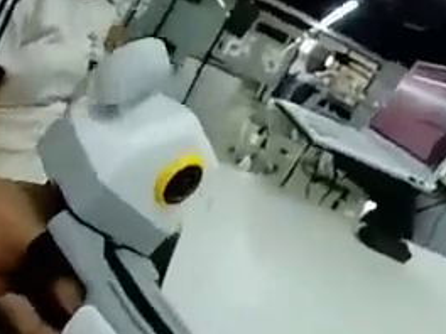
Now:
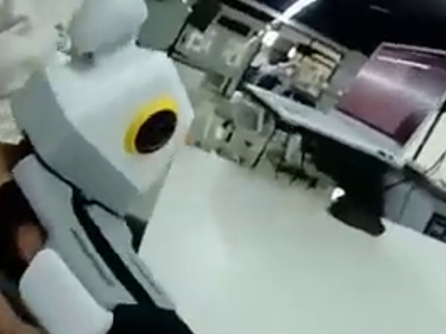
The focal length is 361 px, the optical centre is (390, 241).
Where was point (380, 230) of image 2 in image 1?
[407, 256]
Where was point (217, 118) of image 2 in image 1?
[252, 125]
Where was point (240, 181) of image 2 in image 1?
[271, 200]
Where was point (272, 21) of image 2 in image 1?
[310, 29]
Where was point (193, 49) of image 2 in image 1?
[230, 54]
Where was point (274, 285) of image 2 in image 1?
[296, 312]
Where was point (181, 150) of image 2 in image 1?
[212, 164]
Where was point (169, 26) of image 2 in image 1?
[206, 30]
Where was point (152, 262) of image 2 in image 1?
[177, 285]
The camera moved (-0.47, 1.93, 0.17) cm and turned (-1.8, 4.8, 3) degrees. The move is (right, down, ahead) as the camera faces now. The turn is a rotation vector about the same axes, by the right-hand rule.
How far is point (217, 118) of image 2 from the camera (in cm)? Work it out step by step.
Same point in image 1: (252, 125)
Lens distortion: too large to triangulate
Estimated depth ≈ 352.7 cm
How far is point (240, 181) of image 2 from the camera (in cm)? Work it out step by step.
Same point in image 1: (271, 200)
Lens distortion: too large to triangulate
Estimated depth ≈ 50.3 cm
